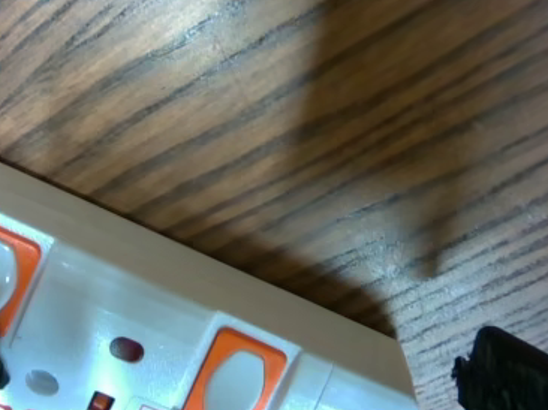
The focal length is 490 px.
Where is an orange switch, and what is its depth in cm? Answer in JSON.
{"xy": [243, 368], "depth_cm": 9.8}
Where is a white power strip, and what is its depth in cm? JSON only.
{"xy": [162, 352], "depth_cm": 9.7}
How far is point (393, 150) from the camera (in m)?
0.101
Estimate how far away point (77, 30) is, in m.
0.098
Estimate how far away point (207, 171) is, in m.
0.107
